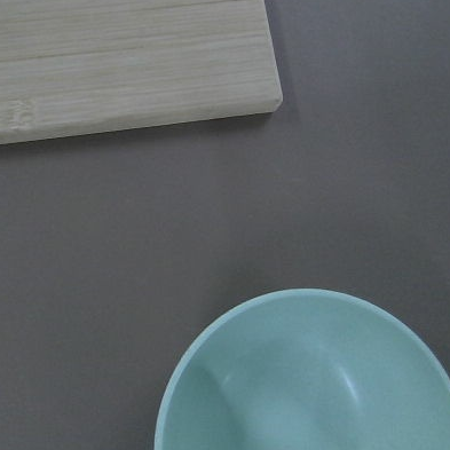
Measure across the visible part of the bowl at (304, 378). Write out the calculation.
Actual size ≈ 12.4 cm
Edges: (170, 379), (449, 379)
Size in the image = 449 − 170 = 279 px
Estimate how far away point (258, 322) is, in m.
0.26
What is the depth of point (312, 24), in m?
0.32
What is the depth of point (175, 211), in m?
0.29
